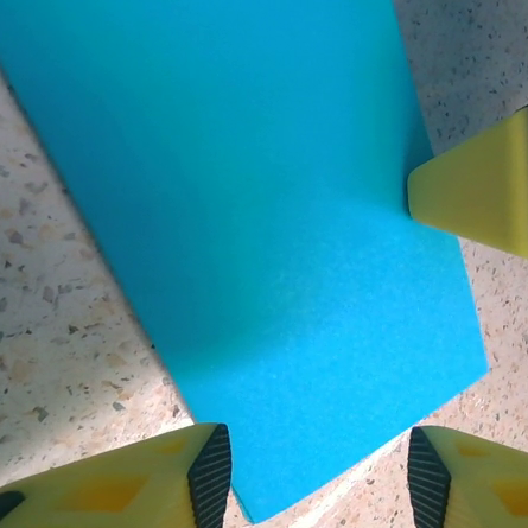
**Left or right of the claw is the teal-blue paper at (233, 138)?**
With respect to the fingers, the teal-blue paper is located on the left.

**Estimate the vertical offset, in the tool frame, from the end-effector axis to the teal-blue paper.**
In the end effector frame, the vertical misalignment between the approach axis and the teal-blue paper is 2.0 inches up.

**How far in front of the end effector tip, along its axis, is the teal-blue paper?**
Looking down the gripper's axis, the fingertips are behind the teal-blue paper by 2.3 inches.

